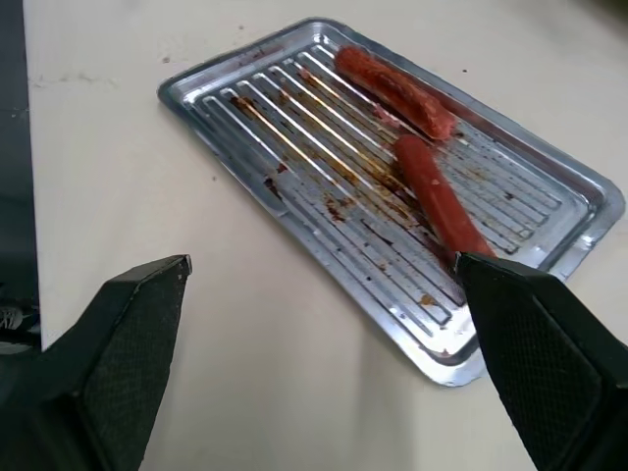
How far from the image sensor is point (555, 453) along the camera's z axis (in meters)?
0.063

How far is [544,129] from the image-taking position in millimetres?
233

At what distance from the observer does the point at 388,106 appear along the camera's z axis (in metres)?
0.244

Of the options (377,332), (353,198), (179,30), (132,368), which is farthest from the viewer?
(179,30)

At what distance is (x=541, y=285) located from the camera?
72mm

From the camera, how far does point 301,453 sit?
14.2 centimetres

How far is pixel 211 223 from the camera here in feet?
0.647

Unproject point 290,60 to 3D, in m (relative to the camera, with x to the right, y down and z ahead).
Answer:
(-0.012, -0.123, 0.272)

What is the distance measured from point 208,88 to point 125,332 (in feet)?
0.713

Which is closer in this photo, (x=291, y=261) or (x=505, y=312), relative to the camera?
(x=505, y=312)

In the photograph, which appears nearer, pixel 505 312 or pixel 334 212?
pixel 505 312

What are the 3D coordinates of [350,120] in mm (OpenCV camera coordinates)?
(26, -71, 240)

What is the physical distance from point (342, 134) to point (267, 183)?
6.1 cm

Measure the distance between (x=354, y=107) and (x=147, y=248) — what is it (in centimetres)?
15.0

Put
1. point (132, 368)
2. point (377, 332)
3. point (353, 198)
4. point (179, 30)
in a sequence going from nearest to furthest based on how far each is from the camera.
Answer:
point (132, 368)
point (377, 332)
point (353, 198)
point (179, 30)

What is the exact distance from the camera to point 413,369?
0.157 meters

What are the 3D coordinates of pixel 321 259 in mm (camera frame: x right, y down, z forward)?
(6, 12, 180)

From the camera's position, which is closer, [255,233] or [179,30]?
[255,233]

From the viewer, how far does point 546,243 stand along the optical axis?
18.8 centimetres

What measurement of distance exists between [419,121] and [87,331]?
0.685ft

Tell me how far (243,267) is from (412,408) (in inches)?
3.72

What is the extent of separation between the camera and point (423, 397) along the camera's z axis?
0.151 m

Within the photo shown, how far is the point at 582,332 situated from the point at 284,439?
4.57 inches
